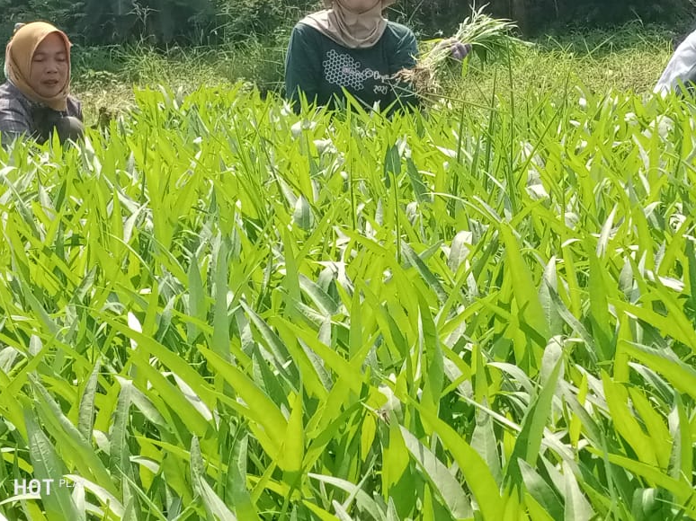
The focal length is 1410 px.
Tell me which of pixel (219, 406) and the harvested kangkung bundle sits nearer to the lens.
Pixel (219, 406).
Estimate how far the harvested kangkung bundle seen at (457, 52) lies from pixel (356, 77) in the physical scene.
1.9 ft.
Depth estimate for pixel (195, 415), please.
7.6 ft.
What depth does the camera see pixel (356, 77) at?
16.4 ft.
Q: distance between pixel (20, 90) and pixel (219, 406)?
8.6 ft.
Let me know the depth of pixel (20, 90).
15.5 ft.
